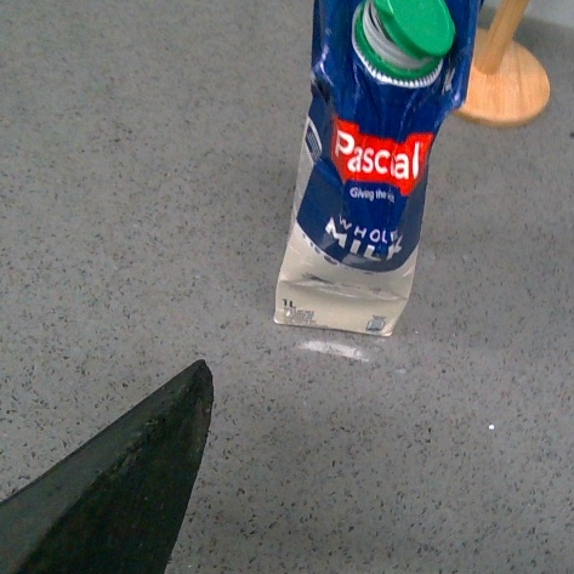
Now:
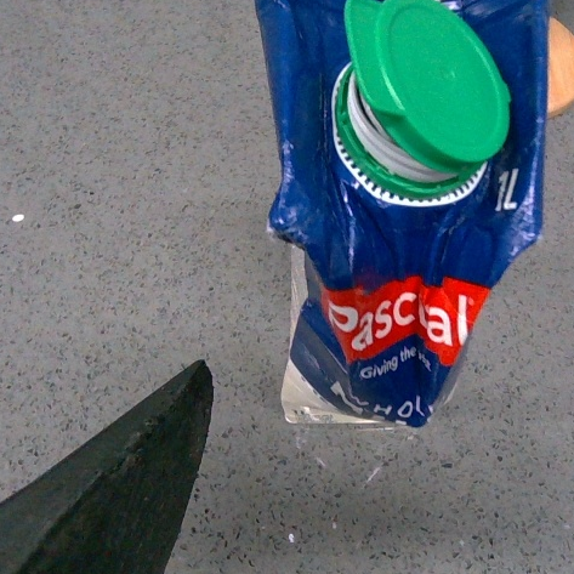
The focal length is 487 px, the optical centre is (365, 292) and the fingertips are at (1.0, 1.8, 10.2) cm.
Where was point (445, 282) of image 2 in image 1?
[408, 138]
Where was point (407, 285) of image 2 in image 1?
[385, 143]
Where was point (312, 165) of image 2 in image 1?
[339, 48]
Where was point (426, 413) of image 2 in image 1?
[388, 240]
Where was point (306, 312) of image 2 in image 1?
[318, 165]
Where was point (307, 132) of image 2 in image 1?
[339, 29]
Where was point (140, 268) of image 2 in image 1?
[165, 194]
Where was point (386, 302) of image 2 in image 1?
[371, 150]
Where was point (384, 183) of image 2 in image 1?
[378, 66]
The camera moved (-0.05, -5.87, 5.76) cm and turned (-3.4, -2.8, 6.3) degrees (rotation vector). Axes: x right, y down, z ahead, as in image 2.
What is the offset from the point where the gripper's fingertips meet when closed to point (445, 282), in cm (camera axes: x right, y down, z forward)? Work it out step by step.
Match in image 1: (408, 138)
Lens distortion: small
Without the rotation = (408, 138) rotated by (3.4, 2.8, -6.3) degrees = (414, 100)
Parallax in y = 100 - 282 = -182 px
Pixels from centre = 100 - 292 = -192 px
Depth = (focal length * move down - pixels from centre * move ahead) / parallax = (487 * (-5.87) - (-192) * 5.76) / (-182) = (-2858.69 - (-1105.92)) / (-182) = -1752.77 / (-182) = 9.6 cm
Right of the camera = (x - centre x) * depth / focal length = (445 - 365) * 9.6 / 487 = 1.6 cm
Down from the camera = (y - centre y) * depth / focal length = (282 - 292) * 9.6 / 487 = -0.2 cm
Offset = (right, down, depth) - fingertips = (1.6, -0.2, 9.6) - (1.0, 1.8, 10.2) = (0.6, -2.0, -0.6) cm
Between the fingers? no
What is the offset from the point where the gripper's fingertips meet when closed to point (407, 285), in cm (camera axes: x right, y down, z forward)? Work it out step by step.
Match in image 1: (385, 143)
Lens distortion: small
Without the rotation = (385, 143) rotated by (3.4, 2.8, -6.3) degrees = (391, 108)
Parallax in y = 108 - 285 = -177 px
Pixels from centre = 108 - 292 = -184 px
Depth = (focal length * move down - pixels from centre * move ahead) / parallax = (487 * (-5.87) - (-184) * 5.76) / (-177) = (-2858.69 - (-1059.84)) / (-177) = -1798.85 / (-177) = 10.2 cm
Right of the camera = (x - centre x) * depth / focal length = (407 - 365) * 10.2 / 487 = 0.9 cm
Down from the camera = (y - centre y) * depth / focal length = (285 - 292) * 10.2 / 487 = -0.1 cm
Offset = (right, down, depth) - fingertips = (0.9, -0.1, 10.2) - (1.0, 1.8, 10.2) = (-0.1, -1.9, 0.0) cm
Between the fingers? maybe
